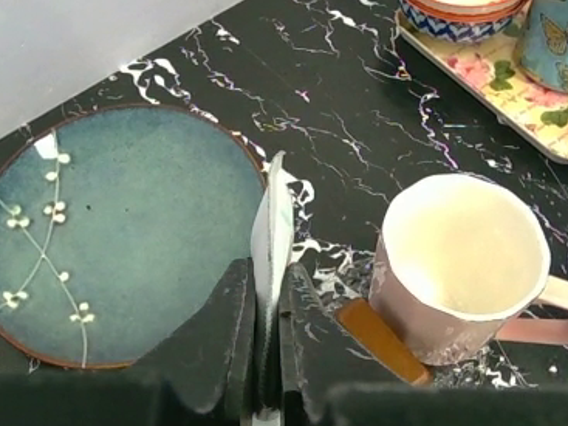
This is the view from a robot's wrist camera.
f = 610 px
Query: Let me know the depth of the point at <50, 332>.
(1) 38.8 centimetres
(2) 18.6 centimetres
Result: 1
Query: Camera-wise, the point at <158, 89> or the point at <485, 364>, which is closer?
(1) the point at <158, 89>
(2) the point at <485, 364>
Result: 2
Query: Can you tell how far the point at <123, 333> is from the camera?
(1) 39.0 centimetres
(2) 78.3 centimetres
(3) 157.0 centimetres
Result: 1
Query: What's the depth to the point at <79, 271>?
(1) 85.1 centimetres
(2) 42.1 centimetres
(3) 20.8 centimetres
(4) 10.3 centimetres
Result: 2
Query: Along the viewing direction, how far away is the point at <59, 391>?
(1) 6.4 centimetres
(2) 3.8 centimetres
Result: 2
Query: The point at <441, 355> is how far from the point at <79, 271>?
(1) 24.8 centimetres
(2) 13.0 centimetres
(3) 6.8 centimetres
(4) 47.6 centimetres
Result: 1
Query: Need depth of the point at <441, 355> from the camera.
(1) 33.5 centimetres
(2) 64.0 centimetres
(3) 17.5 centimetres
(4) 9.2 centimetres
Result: 1
